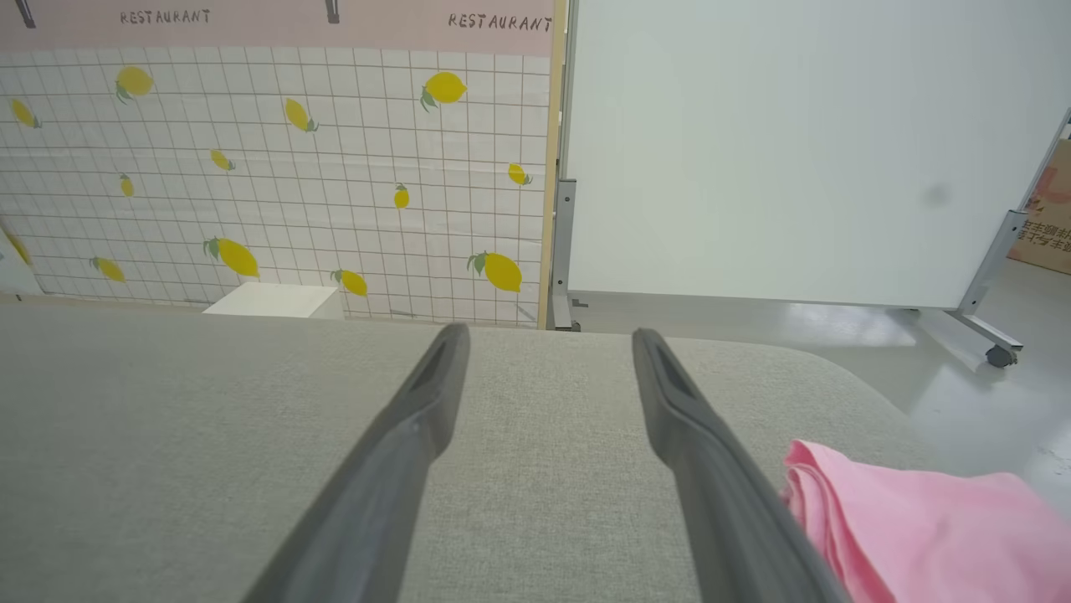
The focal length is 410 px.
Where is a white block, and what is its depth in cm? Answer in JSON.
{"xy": [258, 298], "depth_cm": 86.5}
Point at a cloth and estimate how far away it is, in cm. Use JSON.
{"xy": [860, 507], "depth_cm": 18.3}
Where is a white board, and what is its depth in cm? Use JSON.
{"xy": [812, 136], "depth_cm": 88.3}
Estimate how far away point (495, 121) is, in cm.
74.6
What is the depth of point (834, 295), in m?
1.062
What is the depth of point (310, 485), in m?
0.233
